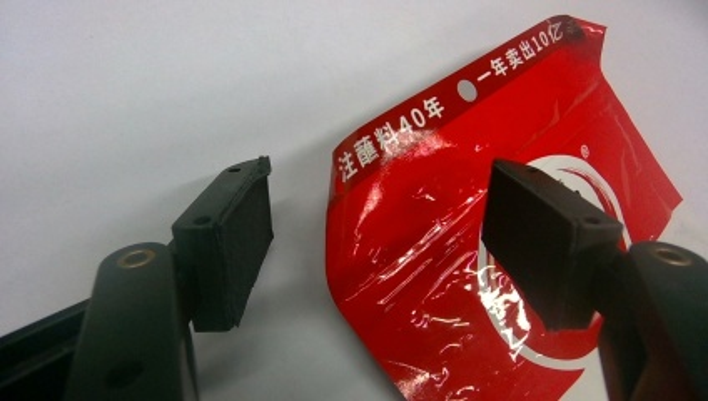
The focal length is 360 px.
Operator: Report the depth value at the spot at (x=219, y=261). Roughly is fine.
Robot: 70 mm.
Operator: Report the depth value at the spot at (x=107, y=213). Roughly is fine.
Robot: 94 mm.
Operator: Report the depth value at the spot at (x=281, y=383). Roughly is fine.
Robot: 91 mm.
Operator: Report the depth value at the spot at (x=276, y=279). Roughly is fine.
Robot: 100 mm.
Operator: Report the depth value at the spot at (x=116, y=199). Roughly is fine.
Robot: 96 mm.
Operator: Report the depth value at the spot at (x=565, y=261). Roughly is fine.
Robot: 70 mm.
